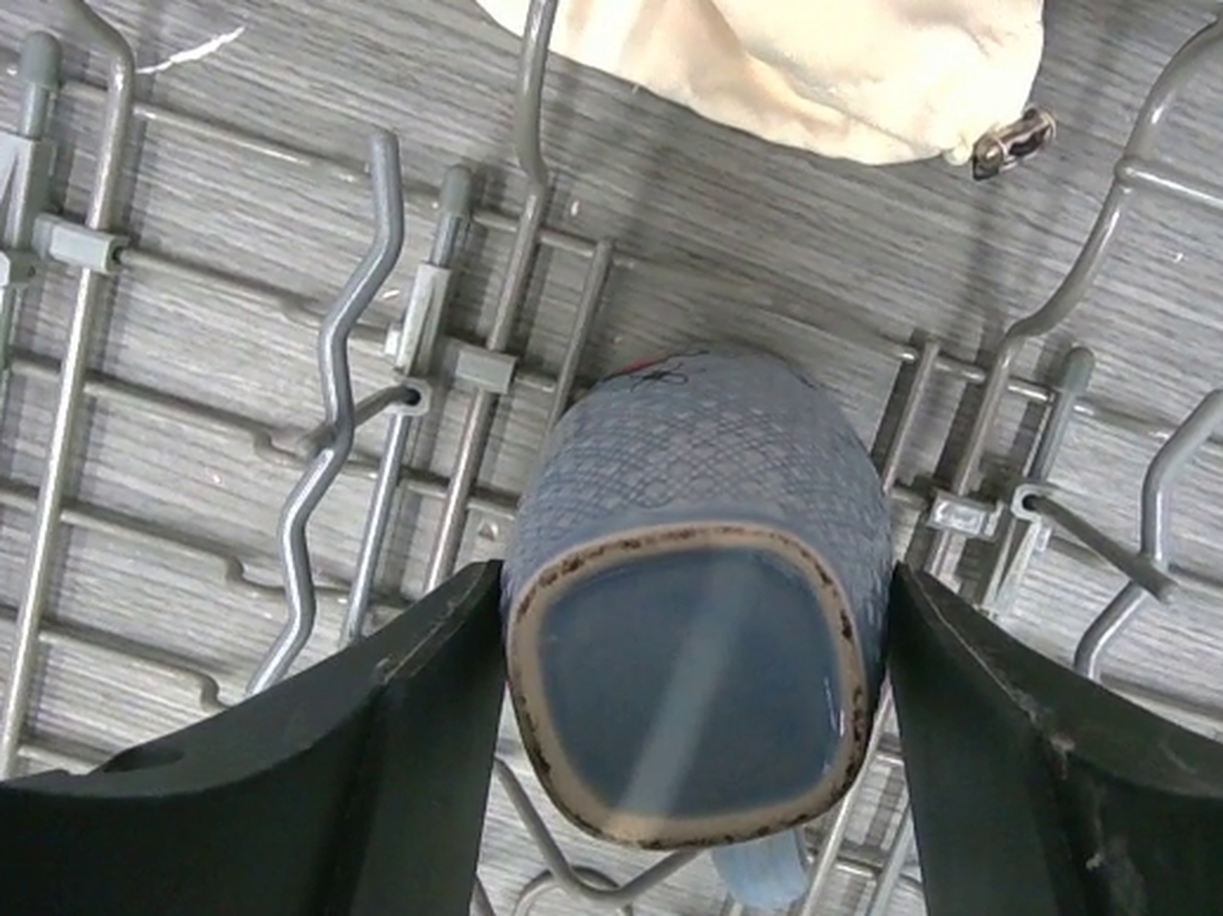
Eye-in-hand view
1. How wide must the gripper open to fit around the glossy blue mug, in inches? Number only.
1.8
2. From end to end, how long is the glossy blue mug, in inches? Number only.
3.0
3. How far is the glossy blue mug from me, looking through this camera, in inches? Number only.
4.2
